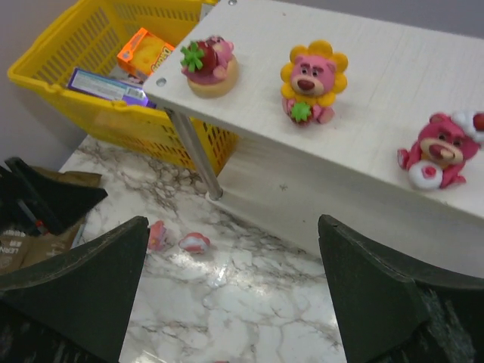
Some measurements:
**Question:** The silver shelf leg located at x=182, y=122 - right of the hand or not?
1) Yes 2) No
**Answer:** 2

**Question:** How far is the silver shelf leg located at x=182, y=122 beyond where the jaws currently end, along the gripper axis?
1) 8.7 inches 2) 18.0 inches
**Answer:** 1

